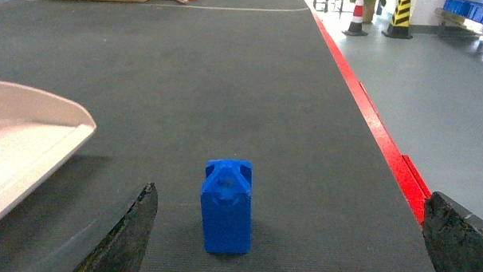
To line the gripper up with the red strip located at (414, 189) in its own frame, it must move 23 cm down.
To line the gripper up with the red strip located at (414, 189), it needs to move 19 cm right.
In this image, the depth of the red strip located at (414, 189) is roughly 41 cm.
